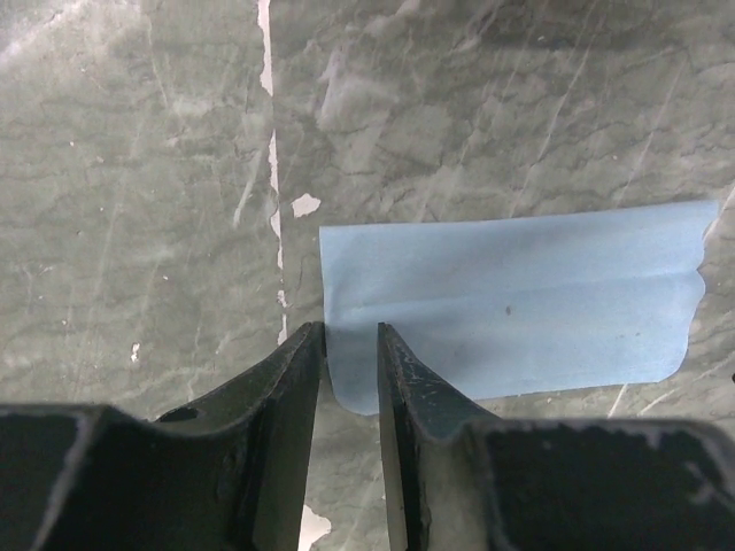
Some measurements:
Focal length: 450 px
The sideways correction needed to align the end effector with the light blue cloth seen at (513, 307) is 5.1 centimetres right.
